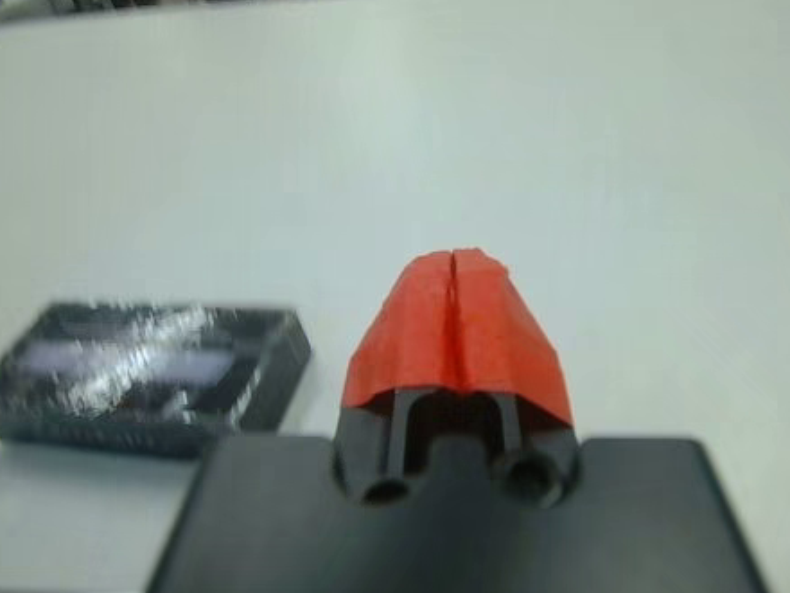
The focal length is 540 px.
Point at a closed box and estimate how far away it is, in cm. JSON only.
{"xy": [137, 369], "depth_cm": 18.6}
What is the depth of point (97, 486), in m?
0.178
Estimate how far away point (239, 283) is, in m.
0.248
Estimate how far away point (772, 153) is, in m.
0.269
